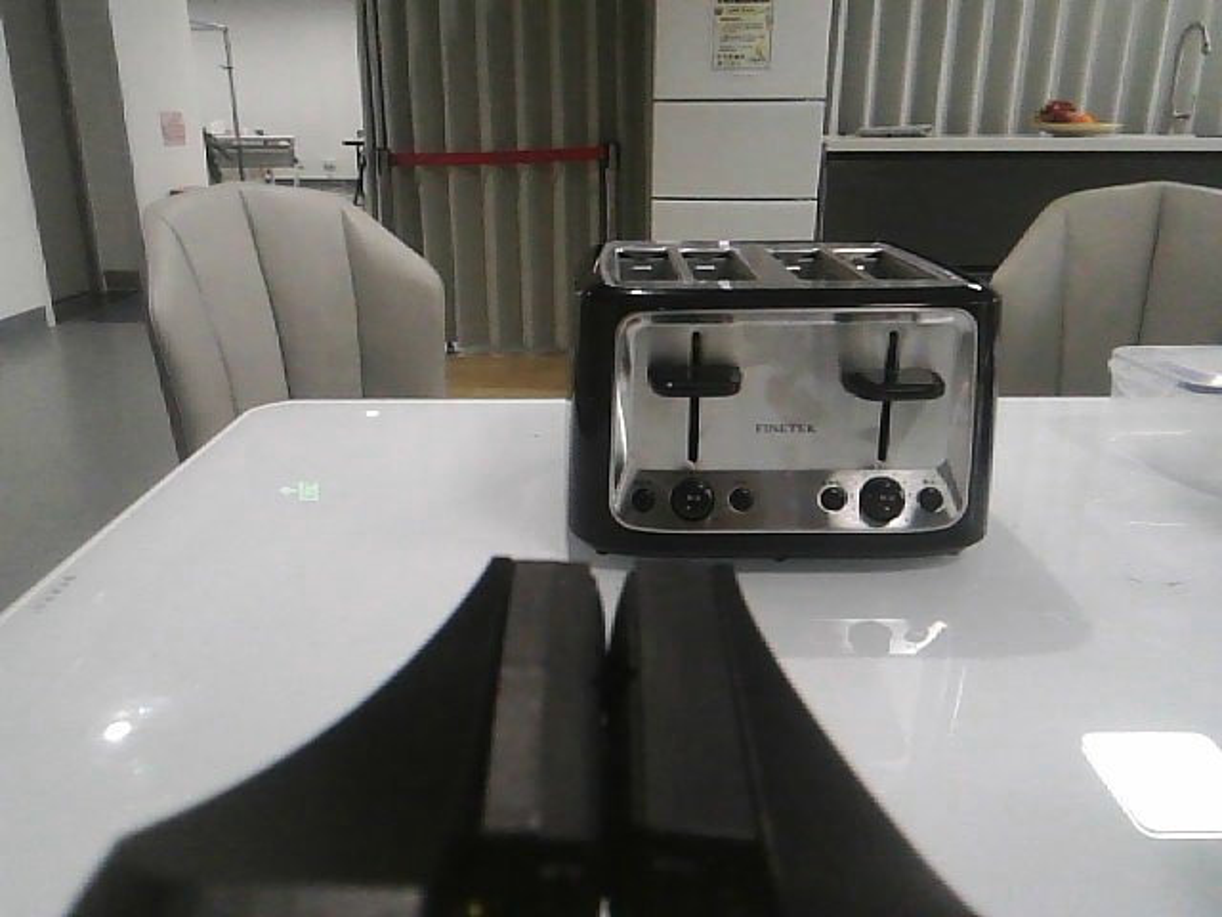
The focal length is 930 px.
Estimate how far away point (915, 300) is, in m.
0.545
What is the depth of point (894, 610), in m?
0.540
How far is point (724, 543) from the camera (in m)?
0.576
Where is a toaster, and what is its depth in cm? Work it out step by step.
Position in the image: (787, 400)
Opposite edges: (574, 397), (994, 402)
Size in the image = √((994 − 574)² + (402 − 397)²) = 420 px
Physical size ≈ 25.2 cm
Distance = focal length × physical size / size in the image = 930 × 25.2 / 420 = 55.8 cm
